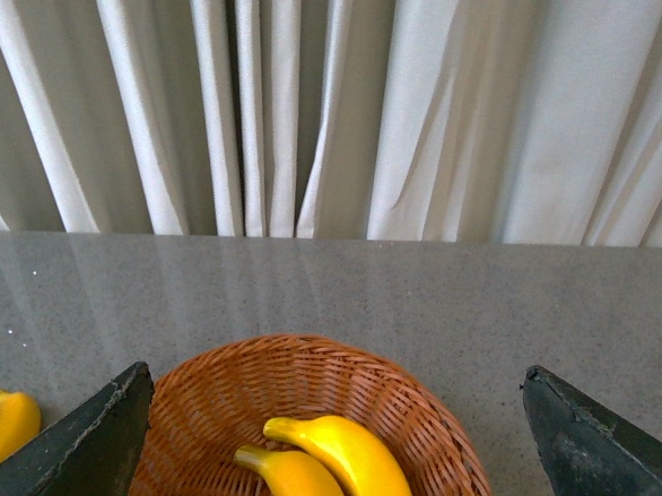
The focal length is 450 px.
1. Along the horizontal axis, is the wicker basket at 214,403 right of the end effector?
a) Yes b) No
b)
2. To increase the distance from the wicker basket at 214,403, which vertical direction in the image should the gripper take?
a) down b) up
b)
